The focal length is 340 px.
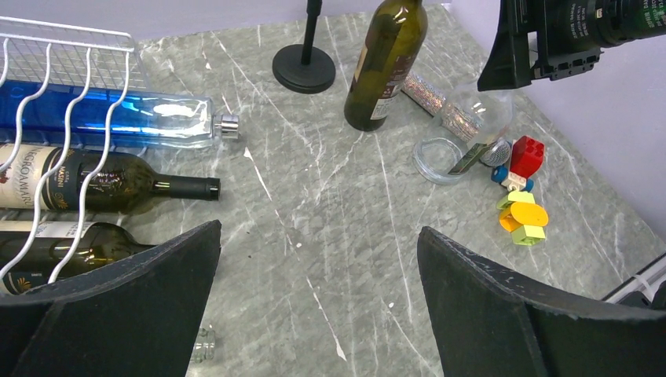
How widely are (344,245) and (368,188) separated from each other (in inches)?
4.06

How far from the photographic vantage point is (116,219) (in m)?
0.419

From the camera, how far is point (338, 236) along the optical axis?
0.472 metres

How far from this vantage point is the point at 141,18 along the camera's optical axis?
1.836ft

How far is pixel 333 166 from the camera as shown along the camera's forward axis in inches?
20.83

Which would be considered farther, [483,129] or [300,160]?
[300,160]

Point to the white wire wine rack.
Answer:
(48, 47)

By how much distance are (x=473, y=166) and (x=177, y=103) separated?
0.477 metres

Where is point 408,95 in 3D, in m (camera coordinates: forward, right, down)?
(0.636, 0.144, -0.179)

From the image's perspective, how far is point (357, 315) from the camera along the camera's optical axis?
1.388 feet

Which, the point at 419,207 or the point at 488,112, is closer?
the point at 488,112

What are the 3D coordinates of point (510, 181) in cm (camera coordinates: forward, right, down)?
(55.4, 29.4, -1.5)

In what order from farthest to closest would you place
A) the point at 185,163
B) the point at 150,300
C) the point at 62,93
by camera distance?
the point at 185,163, the point at 62,93, the point at 150,300

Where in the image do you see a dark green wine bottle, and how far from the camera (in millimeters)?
(385, 71), 467 millimeters

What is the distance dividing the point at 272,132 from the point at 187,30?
26.9 cm

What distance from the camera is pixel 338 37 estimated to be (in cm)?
69.5

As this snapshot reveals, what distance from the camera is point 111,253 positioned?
34.2 centimetres

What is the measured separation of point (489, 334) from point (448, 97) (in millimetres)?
438

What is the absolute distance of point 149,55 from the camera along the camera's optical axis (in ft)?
1.875
